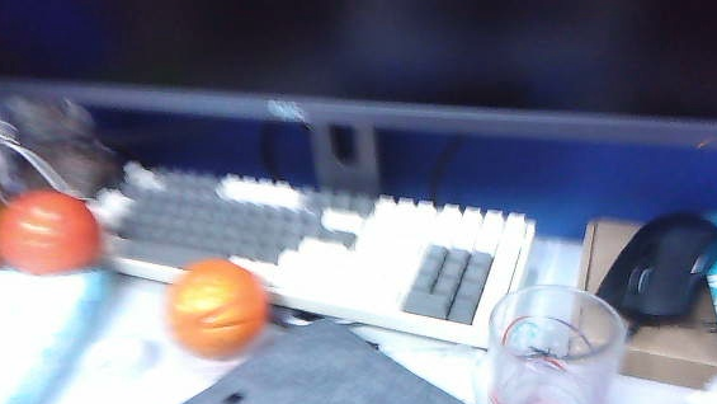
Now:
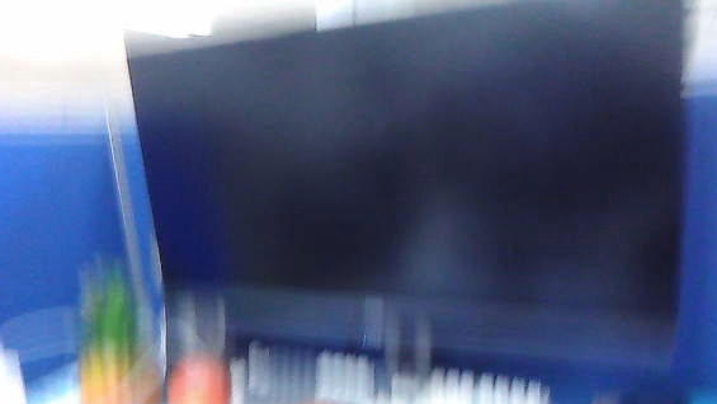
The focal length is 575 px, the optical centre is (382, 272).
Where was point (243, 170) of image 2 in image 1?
out of view
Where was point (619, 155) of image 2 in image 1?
out of view
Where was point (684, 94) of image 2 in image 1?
out of view
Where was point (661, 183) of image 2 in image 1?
out of view
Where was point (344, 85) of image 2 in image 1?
out of view
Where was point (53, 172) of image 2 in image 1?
out of view
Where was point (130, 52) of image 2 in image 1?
out of view
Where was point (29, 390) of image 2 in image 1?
out of view
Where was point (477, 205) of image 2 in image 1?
out of view
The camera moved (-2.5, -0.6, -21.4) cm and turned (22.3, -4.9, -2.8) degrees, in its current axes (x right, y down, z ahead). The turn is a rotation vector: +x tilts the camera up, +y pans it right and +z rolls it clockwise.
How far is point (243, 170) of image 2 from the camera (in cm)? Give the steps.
Match in image 1: out of view, so can't triangulate
Depth ~ 67.8 cm
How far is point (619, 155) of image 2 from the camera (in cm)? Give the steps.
Match in image 1: out of view, so can't triangulate
Depth ~ 51.1 cm
